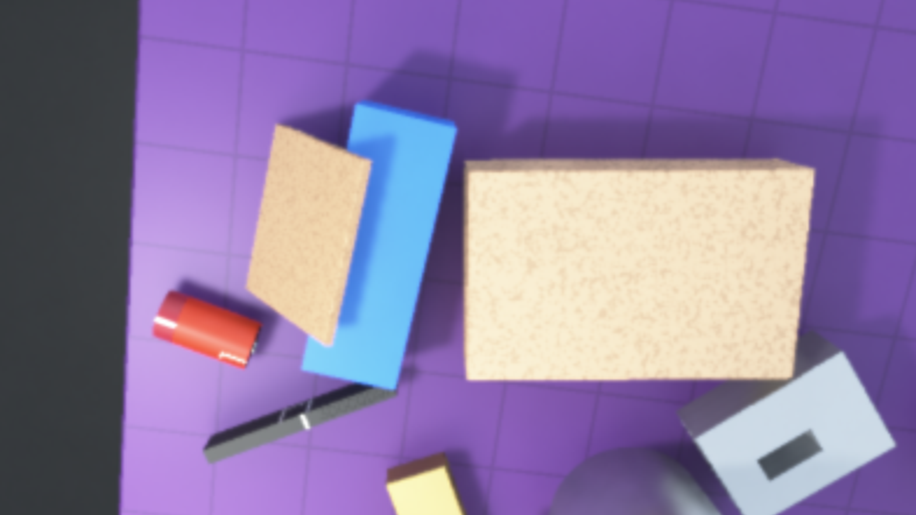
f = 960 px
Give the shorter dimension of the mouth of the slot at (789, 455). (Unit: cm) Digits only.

1.4

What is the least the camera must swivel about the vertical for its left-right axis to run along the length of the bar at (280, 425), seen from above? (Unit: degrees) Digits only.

20

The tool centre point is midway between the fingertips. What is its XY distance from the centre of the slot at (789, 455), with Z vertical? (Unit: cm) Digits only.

23.1

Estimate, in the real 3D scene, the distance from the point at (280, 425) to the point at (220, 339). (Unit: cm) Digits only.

5.6

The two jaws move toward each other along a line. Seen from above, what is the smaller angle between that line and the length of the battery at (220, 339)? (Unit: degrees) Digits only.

20

